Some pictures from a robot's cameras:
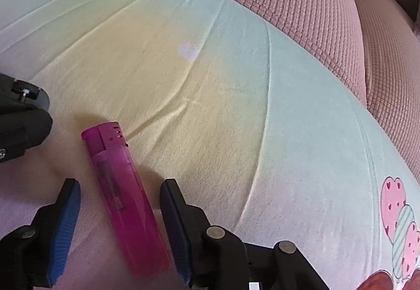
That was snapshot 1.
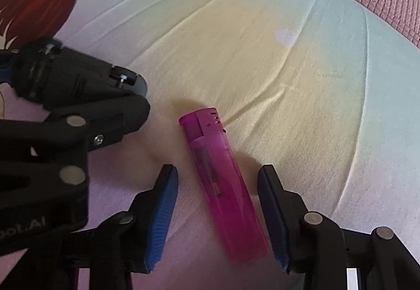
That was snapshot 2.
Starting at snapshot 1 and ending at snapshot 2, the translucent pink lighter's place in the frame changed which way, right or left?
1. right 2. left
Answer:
1
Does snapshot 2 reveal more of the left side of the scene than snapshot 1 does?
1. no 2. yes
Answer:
2
